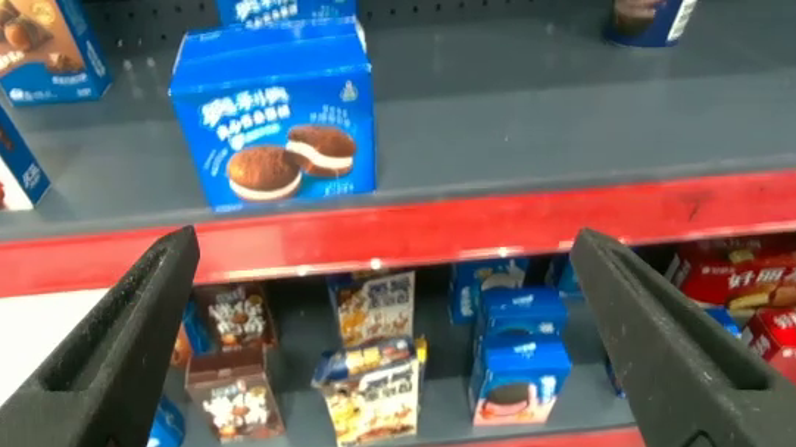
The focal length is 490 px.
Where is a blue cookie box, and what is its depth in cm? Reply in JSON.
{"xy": [286, 71], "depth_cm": 25.3}
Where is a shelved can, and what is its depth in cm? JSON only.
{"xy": [646, 24], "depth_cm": 41.3}
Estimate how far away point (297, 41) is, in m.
0.27
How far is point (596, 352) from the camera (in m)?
0.69
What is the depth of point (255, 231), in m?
0.31
